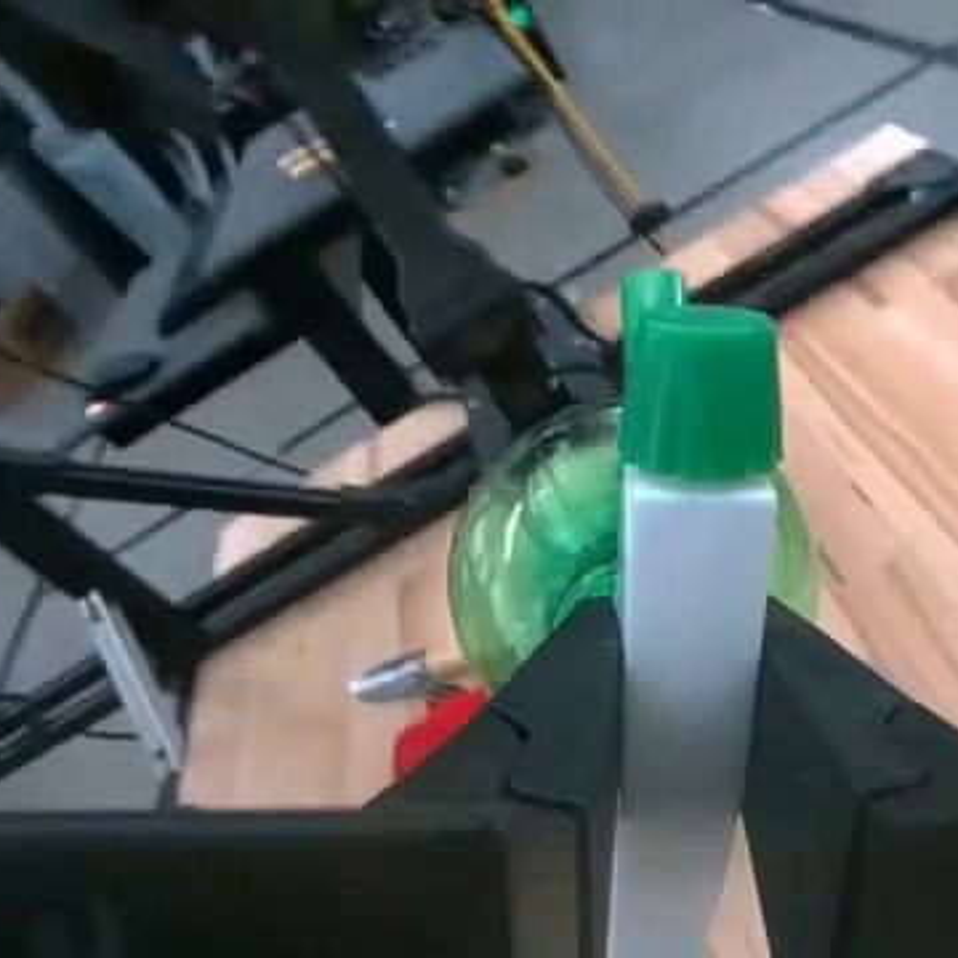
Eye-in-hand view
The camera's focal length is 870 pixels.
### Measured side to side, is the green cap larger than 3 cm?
No.

